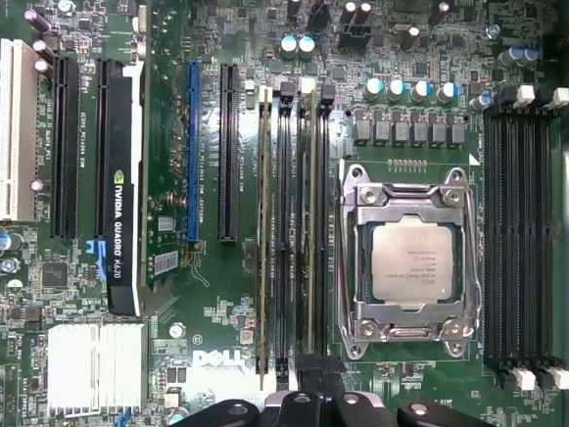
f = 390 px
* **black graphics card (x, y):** (122,179)
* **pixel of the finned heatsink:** (94,364)
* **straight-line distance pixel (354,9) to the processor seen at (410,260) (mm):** 133
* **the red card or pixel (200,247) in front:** Not in this picture.
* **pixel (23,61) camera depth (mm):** 189
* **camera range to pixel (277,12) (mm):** 210
